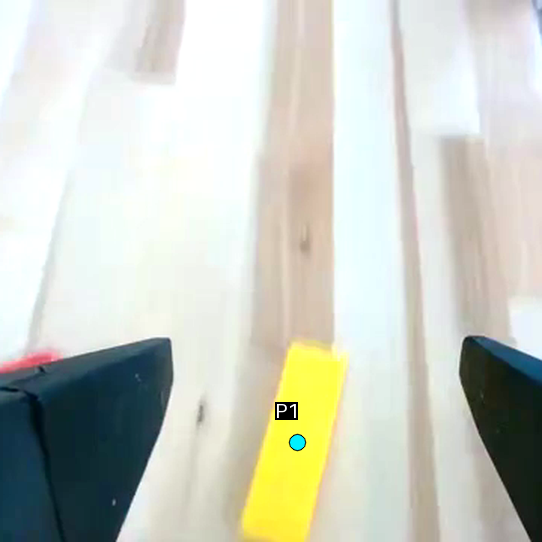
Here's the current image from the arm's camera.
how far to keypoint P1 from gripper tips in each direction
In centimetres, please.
Left: 0.1 centimetres, then down: 6.8 centimetres, then forward: 5.7 centimetres
